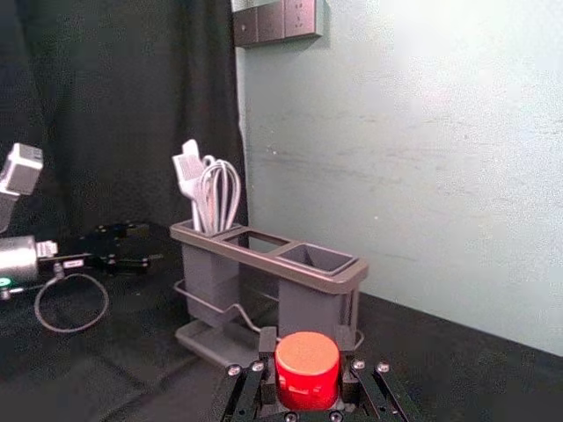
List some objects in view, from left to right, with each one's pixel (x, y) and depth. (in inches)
- black curtain: [109, 90], 32.7 in
- white pastry brush: [189, 169], 15.6 in
- gray wall socket: [278, 21], 33.5 in
- gray utensil holder: [318, 287], 11.5 in

